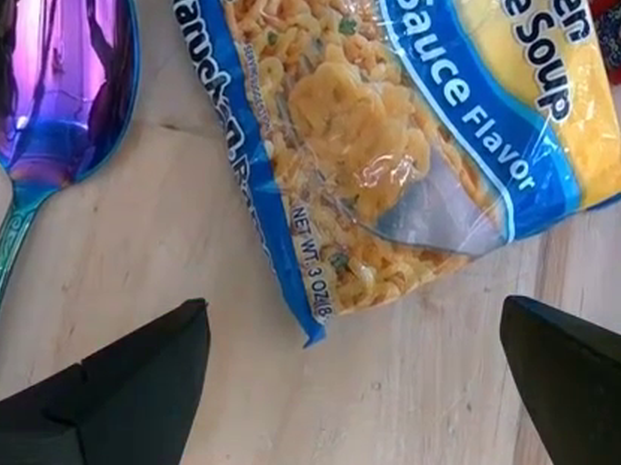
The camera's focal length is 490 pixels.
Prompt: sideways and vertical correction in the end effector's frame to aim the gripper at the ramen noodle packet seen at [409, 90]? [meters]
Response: 0.010 m to the right, then 0.049 m up

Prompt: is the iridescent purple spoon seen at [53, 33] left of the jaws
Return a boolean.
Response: true

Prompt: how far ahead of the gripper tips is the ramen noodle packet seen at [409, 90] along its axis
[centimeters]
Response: about 2.7 cm

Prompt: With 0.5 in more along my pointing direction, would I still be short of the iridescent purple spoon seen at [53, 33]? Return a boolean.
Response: true

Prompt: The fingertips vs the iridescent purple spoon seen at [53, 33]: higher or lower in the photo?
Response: lower

